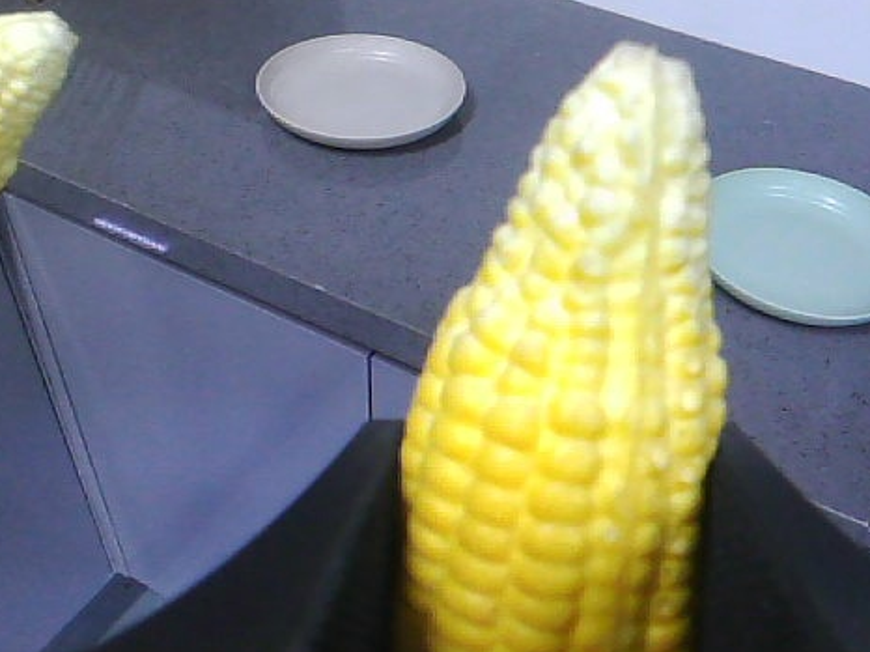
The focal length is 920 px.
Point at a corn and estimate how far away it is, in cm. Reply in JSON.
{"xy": [564, 423], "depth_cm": 9.1}
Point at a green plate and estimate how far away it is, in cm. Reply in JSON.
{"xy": [809, 251], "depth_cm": 80.6}
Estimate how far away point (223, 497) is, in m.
0.981
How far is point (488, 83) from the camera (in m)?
0.985
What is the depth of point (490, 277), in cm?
10.2
